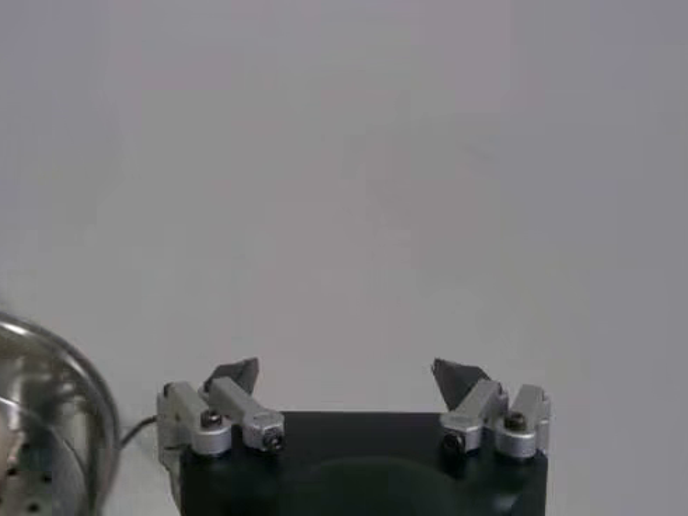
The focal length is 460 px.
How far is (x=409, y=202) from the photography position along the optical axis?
0.378m

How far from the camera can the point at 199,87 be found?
0.477 metres

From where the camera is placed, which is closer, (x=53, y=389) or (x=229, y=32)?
(x=53, y=389)

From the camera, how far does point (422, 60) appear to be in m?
0.366

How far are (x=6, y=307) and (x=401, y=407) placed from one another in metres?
0.660

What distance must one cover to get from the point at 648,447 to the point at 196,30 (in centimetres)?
53.4

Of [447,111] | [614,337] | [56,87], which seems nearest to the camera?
[614,337]

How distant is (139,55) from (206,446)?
517 mm

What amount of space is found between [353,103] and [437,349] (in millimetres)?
219

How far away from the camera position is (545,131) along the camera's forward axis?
329 millimetres

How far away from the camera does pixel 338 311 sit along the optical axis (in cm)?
41.9

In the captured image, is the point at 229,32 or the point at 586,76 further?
the point at 229,32

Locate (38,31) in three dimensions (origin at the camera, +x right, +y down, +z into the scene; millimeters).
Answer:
(-416, -308, 605)

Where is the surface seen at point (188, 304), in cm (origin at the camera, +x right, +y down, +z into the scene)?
(-17.6, 5.3, 51.3)

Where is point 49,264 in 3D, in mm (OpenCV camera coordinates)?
(-421, 9, 637)

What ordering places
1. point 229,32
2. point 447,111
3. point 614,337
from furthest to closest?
point 229,32
point 447,111
point 614,337

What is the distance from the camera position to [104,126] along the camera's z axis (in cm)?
55.6

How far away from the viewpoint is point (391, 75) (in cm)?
37.8

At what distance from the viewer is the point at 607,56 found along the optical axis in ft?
1.015

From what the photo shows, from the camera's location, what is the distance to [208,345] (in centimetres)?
50.4

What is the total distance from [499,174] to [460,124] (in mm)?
50

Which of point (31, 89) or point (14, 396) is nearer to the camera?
point (14, 396)

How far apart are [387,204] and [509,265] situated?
0.358 ft
